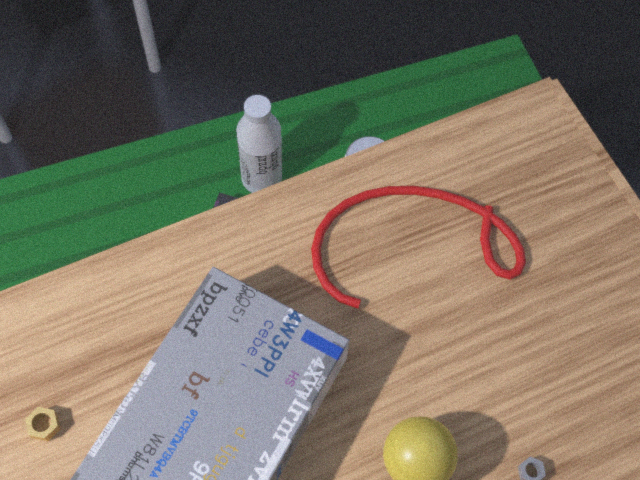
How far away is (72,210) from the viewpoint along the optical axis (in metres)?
1.130

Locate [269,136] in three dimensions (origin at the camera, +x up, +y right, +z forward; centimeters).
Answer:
(11.9, -5.8, 103.8)

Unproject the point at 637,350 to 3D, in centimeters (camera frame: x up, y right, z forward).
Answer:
(-6.5, 18.8, 53.5)

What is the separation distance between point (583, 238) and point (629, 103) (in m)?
1.711

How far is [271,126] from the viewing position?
1033mm

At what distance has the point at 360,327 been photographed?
53.6 centimetres

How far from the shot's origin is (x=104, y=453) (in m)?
0.464

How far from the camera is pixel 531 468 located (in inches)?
19.83

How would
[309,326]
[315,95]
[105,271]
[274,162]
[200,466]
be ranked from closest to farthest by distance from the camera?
[200,466] < [309,326] < [105,271] < [274,162] < [315,95]

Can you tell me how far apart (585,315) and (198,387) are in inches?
9.27

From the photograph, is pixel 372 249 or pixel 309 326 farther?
pixel 372 249

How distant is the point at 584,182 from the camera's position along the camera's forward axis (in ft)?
1.910

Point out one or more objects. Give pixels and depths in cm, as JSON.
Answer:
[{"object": "ball", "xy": [420, 450], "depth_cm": 46.7}]

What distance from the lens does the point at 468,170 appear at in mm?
583

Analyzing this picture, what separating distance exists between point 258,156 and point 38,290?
1.786 feet

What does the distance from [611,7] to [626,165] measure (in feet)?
1.498

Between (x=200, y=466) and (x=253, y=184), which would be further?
(x=253, y=184)

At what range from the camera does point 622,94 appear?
2156 mm
